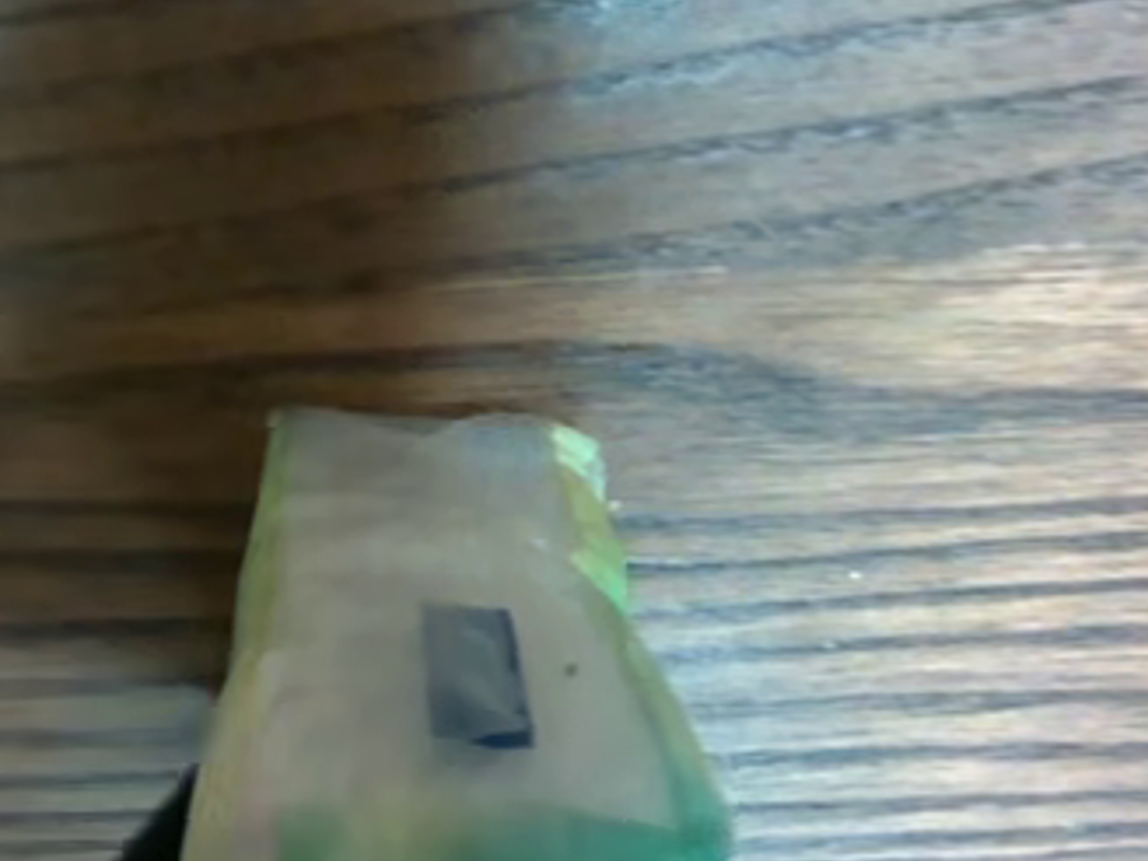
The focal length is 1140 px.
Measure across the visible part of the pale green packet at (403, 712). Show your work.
Real size: about 2.8 cm
Edge pixels: (218, 712), (680, 712)
Apparent size = 680 - 218 = 462 px
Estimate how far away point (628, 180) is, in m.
0.09
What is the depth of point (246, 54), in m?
0.09
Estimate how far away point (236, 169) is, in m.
0.09
